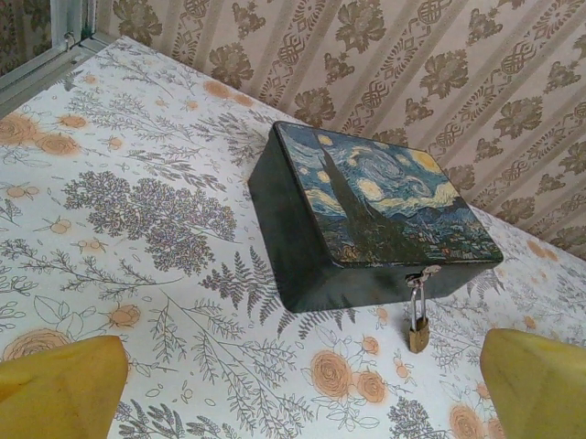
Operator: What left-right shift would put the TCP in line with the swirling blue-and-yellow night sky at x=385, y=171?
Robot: My estimate is 9.8 cm right.
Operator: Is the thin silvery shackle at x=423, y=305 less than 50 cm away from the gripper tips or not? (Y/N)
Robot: Y
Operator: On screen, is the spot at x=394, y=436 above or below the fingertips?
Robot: In the 2D image, the spot at x=394, y=436 is below the fingertips.
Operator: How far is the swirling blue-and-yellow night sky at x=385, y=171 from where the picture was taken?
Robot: Approximately 39.9 cm.
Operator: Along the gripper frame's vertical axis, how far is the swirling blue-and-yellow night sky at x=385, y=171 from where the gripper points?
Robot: It's 5.4 cm down in the gripper's frame.
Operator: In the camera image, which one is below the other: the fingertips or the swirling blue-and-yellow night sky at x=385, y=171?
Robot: The fingertips appear below the swirling blue-and-yellow night sky at x=385, y=171 in the camera image.
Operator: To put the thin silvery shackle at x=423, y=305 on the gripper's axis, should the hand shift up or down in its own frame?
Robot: The gripper should go down.
